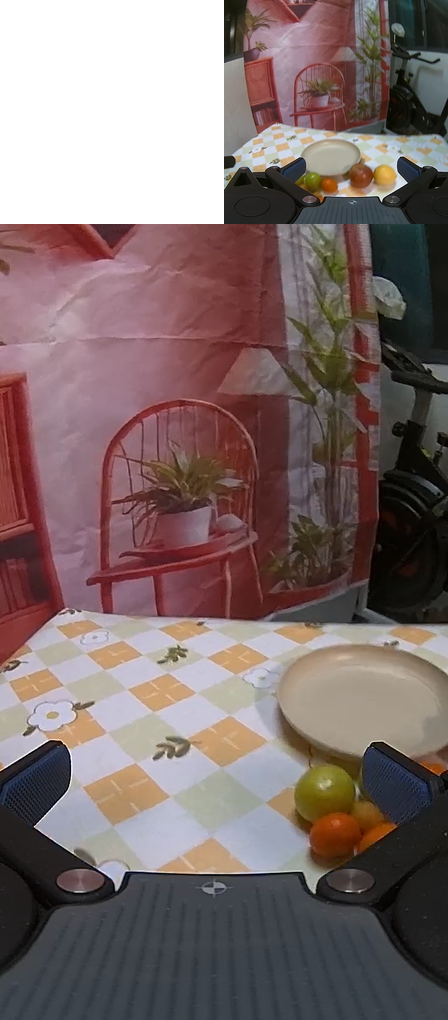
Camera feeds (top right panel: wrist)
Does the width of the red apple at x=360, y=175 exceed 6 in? no
